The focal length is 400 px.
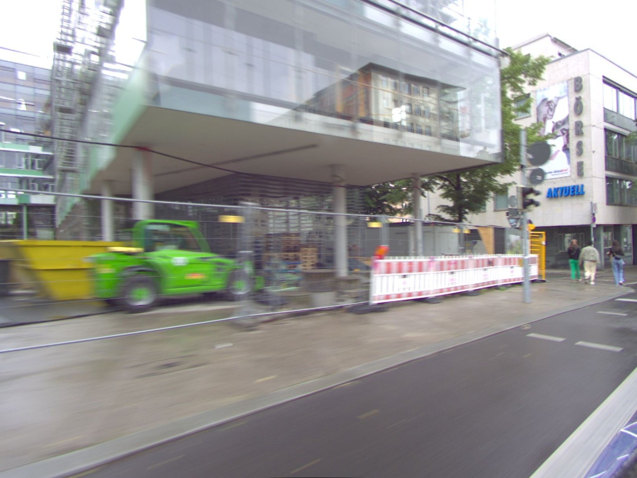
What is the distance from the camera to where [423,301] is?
9678 mm

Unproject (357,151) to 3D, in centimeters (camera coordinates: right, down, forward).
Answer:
(134, -287, 1345)

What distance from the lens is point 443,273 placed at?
1023 cm

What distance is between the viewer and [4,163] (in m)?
56.2

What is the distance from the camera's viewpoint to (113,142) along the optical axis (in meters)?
11.5

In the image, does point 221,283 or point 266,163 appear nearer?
point 221,283

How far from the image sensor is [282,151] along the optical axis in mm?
12719

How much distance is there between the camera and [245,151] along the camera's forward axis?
42.6 ft

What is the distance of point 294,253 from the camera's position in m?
15.7

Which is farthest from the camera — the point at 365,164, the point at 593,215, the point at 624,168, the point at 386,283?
the point at 624,168

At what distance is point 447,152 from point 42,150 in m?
64.8

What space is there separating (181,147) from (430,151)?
27.4ft

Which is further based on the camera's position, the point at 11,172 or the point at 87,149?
the point at 11,172

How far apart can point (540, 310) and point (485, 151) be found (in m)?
8.19

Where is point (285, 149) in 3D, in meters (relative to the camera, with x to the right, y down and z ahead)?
(-1.06, -2.75, 12.58)

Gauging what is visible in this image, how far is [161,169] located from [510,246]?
526 inches

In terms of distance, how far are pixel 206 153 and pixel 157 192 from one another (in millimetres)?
11549

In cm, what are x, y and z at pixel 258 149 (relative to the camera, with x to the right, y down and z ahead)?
(-190, -276, 1258)

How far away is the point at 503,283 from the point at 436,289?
4.81 m

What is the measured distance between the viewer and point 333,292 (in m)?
8.40

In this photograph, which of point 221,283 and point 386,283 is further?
point 386,283

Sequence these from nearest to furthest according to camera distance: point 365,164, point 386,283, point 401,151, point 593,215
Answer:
point 386,283 < point 401,151 < point 365,164 < point 593,215

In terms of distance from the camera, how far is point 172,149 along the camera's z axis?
12.4 meters
